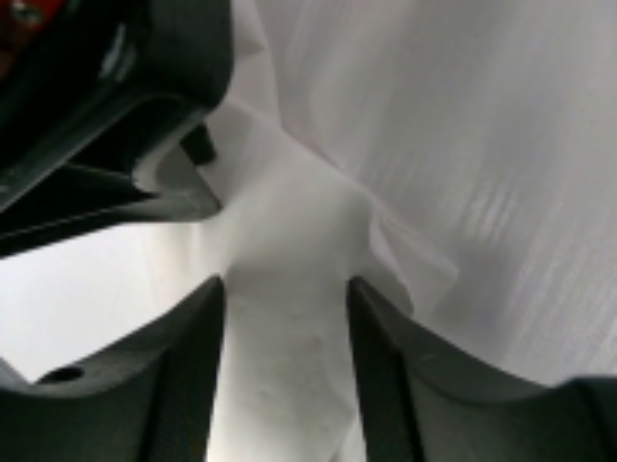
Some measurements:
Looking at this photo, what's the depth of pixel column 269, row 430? 0.16 m
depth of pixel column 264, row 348 0.16 m
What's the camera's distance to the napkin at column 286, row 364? 0.16 m
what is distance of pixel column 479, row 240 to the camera 0.14 m
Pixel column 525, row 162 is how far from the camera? 0.13 m
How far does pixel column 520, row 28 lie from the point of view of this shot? 0.13 m
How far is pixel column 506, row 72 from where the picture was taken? 0.13 m
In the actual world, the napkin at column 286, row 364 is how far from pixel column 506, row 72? 0.11 m
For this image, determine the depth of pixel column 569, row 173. 0.13 m
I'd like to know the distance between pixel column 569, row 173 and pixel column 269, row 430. 0.12 m
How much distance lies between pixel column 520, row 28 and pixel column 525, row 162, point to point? 0.04 m
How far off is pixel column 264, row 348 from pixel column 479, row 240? 0.08 m
